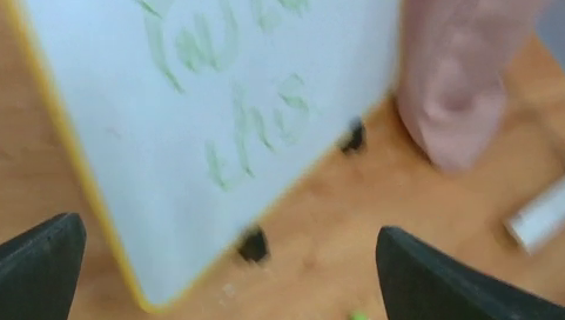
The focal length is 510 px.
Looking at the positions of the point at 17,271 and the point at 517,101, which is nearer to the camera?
the point at 17,271

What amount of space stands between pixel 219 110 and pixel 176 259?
4.02 inches

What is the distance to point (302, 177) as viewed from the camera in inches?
18.40

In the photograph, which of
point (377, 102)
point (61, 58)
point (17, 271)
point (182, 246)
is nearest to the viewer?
point (17, 271)

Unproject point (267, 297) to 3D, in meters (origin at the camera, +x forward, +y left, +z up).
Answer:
(0.399, 0.013, -0.108)

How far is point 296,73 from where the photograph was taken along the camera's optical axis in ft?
1.25

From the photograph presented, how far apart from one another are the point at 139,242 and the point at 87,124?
8.7 centimetres

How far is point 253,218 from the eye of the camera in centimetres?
39.1

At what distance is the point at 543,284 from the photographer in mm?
530

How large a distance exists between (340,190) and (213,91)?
0.674 ft

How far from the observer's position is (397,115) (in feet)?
1.83

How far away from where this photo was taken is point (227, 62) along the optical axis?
0.31 m

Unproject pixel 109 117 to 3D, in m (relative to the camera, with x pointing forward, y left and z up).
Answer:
(0.253, 0.089, 0.022)

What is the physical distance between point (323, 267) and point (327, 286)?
0.052 feet

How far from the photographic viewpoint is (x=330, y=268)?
43.5 centimetres

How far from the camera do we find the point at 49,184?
0.37 m

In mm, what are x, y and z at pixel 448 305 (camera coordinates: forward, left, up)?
(102, -32, -28)

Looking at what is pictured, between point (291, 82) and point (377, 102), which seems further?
point (377, 102)

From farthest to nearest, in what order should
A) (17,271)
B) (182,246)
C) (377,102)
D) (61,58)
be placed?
(377,102), (182,246), (61,58), (17,271)

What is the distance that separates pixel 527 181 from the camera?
0.60m

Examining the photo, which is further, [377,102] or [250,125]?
[377,102]

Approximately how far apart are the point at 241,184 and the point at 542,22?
0.62 metres

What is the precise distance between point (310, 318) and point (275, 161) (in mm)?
128
